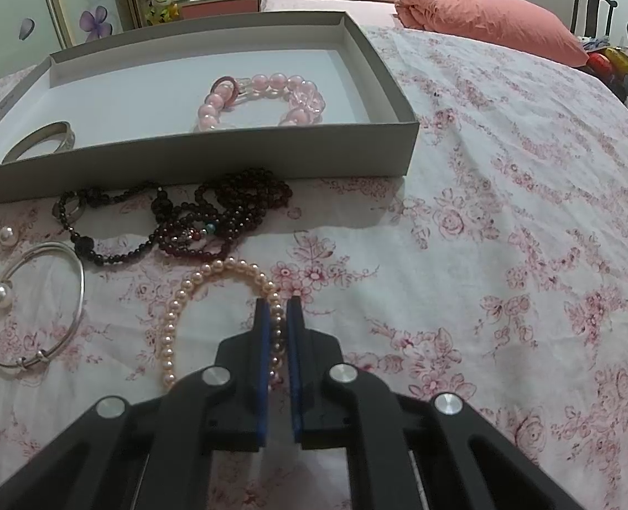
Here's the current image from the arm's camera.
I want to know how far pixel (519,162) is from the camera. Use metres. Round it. ~0.20 metres
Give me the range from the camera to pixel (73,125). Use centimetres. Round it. ~21 centimetres
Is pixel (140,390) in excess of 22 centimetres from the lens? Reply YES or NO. NO
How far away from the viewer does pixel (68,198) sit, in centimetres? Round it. ~16 centimetres
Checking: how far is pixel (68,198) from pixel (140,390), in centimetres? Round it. ~13 centimetres
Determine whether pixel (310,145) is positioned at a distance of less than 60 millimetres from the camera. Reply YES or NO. NO
